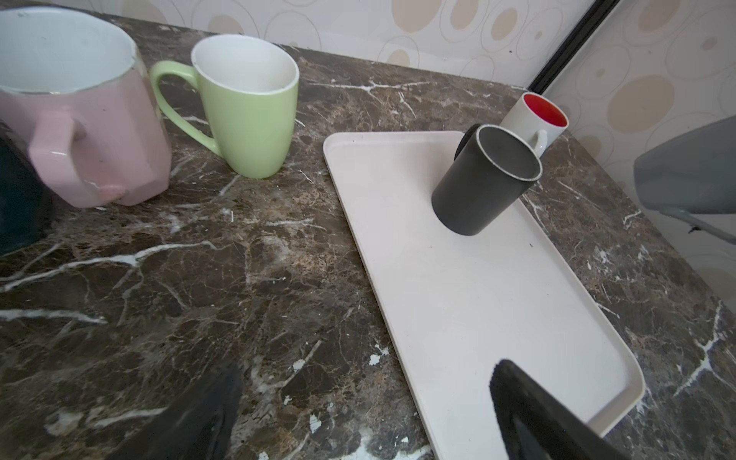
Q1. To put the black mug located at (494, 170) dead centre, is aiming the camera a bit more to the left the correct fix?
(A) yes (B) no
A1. (B)

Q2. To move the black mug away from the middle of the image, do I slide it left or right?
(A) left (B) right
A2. (B)

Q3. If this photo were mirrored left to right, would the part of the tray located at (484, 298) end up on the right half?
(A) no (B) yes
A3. (A)

